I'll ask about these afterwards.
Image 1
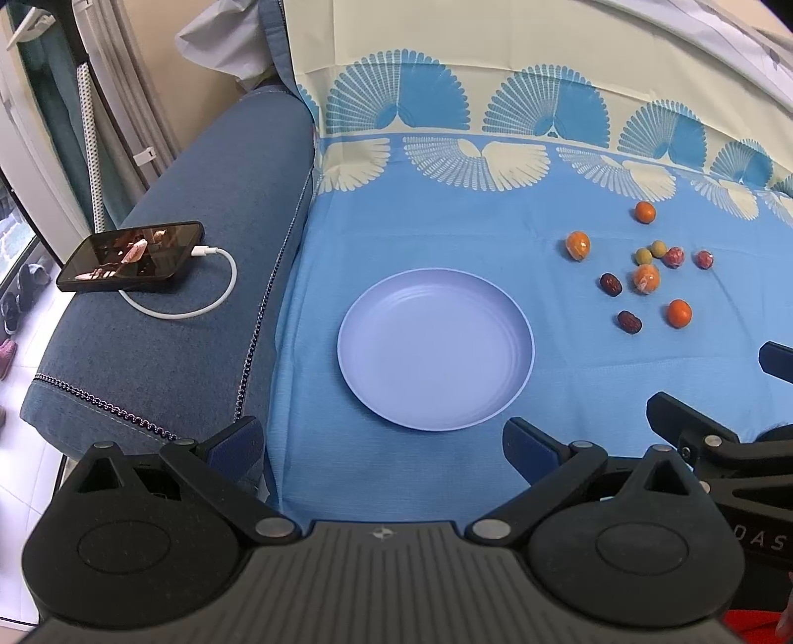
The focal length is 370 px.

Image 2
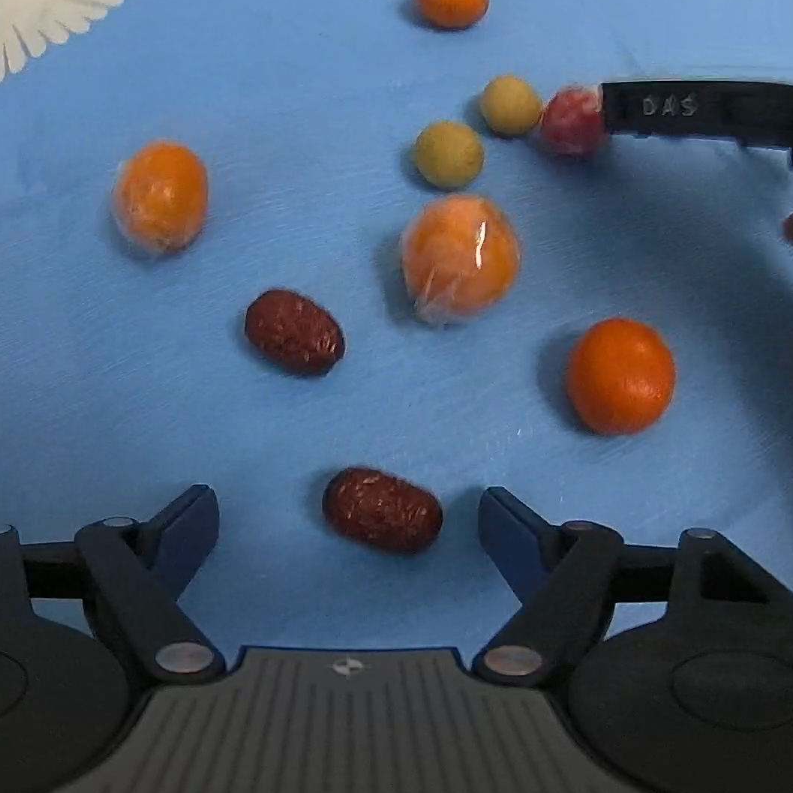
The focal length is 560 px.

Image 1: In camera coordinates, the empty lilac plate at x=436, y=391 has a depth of 36.1 cm.
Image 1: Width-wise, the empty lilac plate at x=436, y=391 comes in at 20.4 cm.
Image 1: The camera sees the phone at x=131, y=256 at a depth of 27.3 cm.
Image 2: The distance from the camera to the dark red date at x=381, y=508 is 14.7 cm.
